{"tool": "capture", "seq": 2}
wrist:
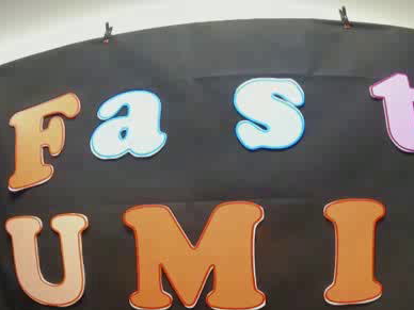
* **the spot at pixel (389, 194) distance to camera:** 84.6 cm
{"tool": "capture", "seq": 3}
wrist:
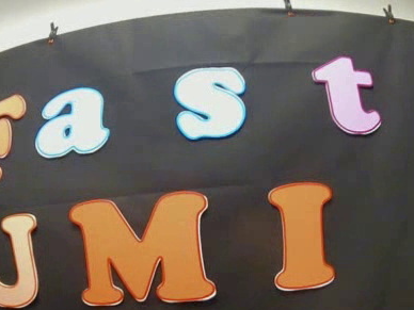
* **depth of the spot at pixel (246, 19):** 109.0 cm
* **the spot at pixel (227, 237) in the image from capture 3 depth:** 86.2 cm
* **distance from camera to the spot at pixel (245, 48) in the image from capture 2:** 104.9 cm
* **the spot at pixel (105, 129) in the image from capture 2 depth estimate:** 99.5 cm
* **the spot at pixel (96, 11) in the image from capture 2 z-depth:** 119.8 cm
